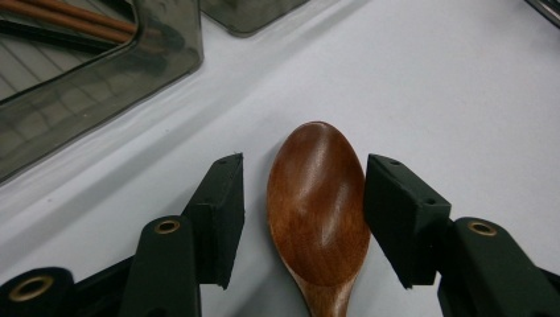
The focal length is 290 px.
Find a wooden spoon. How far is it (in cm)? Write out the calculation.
Location: (320, 231)
Opposite edges: (270, 224), (362, 215)
Span in pixels = sqrt((362 - 270)^2 + (224 - 215)^2) = 92 px
Physical span ≈ 3.1 cm
Distance = focal length * physical span / span in pixels = 290 * 3.1 / 92 = 9.8 cm
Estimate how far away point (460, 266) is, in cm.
5.7
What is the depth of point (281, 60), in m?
0.172
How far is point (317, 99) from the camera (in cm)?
15.9
